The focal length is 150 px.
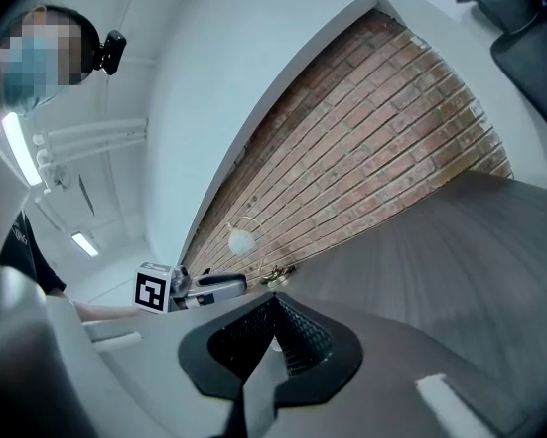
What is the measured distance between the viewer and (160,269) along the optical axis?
207mm

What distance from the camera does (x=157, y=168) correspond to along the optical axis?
1307 millimetres

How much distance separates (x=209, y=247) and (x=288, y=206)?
1020 millimetres

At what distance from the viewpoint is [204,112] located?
0.682m

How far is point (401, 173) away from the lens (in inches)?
16.40

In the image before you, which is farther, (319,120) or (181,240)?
(181,240)

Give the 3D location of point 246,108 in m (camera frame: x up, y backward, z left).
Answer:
(0.453, -0.533, 0.112)

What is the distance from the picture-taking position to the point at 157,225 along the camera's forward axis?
198.7 centimetres

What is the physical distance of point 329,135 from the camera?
0.522 metres

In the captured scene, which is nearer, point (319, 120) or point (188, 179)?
point (319, 120)

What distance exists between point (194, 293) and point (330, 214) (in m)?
0.579

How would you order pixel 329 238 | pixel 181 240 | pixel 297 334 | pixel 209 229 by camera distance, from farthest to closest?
1. pixel 181 240
2. pixel 209 229
3. pixel 329 238
4. pixel 297 334

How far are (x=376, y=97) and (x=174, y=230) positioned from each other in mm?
1951

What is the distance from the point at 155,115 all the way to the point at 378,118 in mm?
1767

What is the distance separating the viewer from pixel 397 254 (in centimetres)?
29.3

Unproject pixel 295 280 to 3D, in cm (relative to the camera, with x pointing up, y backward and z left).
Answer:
(-26.4, -60.9, -9.3)

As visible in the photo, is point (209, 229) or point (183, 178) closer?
point (183, 178)

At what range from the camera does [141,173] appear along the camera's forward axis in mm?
1789

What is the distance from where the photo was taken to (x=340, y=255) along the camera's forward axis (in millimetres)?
533

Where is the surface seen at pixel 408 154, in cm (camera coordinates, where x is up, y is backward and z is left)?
(22.3, -38.2, -45.9)

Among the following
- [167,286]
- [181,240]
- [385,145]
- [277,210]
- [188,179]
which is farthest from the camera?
[181,240]

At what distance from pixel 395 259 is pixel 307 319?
13.44 inches

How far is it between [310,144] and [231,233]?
560 millimetres
